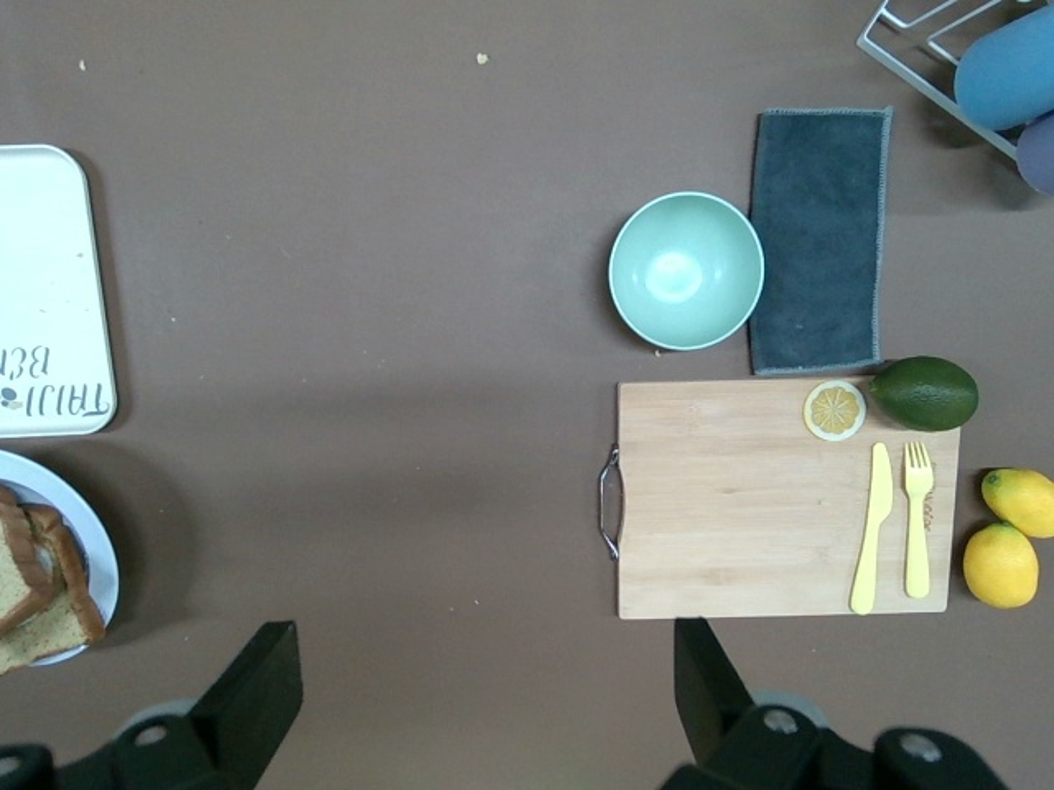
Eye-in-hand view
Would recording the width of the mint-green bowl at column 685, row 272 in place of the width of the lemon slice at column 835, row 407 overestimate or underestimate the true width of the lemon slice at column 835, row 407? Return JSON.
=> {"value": "overestimate"}
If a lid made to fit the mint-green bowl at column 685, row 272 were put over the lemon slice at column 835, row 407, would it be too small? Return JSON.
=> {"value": "no"}
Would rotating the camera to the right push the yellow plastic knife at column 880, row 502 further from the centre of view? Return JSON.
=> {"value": "no"}
